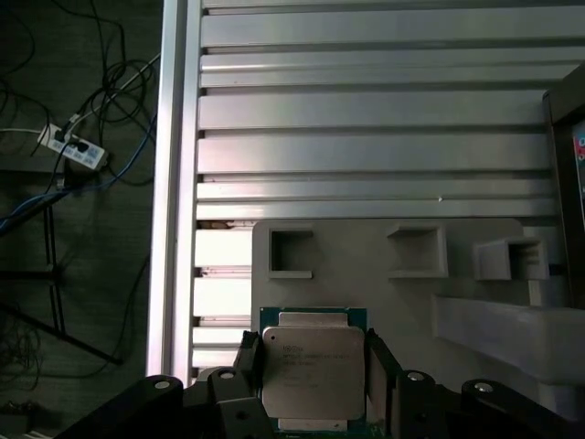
Not the pixel distance, the real one: how far is pixel (x=247, y=179) from pixel (x=454, y=146) in centimetres?
Answer:
17.8 centimetres
depth of pixel (x=105, y=319)
(in centimetres)
Answer:
112.9 centimetres
So how far away from us is pixel (x=247, y=179) in this picture in centimetres?
Answer:
31.0 centimetres
What's the range from the camera to pixel (x=87, y=187) in centimetres?
Answer:
119.5 centimetres
how far apart pixel (x=313, y=276) and pixel (x=87, y=187)
(in centimetres)
Answer:
115.6 centimetres
